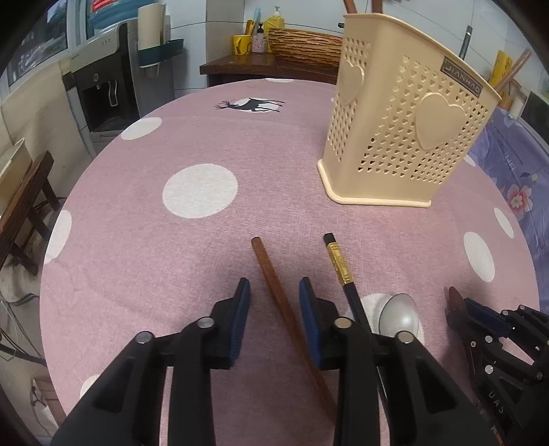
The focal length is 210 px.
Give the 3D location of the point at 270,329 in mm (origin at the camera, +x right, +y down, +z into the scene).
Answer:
(-3, 60, 117)

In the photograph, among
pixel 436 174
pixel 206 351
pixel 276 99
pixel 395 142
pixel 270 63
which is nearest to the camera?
pixel 206 351

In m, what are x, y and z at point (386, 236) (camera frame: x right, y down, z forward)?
(0.096, 0.006, 0.164)

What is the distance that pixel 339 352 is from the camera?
0.07 metres

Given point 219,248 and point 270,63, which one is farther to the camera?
point 270,63

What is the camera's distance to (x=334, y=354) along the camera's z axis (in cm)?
6.5

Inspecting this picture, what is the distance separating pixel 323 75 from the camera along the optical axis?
529 millimetres

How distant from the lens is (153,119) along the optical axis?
26.6 cm

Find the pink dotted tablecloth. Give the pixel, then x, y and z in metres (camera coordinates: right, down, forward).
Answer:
(144,240), at (-0.103, 0.008, 0.144)

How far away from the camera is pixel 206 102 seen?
0.30 meters

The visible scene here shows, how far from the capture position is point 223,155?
210 mm

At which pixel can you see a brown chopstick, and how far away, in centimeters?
(275, 285), 13.3 centimeters

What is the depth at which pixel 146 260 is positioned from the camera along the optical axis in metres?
0.13

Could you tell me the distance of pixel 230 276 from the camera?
135 millimetres

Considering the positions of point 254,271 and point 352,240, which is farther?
point 352,240

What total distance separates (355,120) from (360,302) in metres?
0.12

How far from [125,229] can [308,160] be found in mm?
192

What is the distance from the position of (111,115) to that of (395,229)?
3.073 ft

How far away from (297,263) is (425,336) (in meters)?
0.12
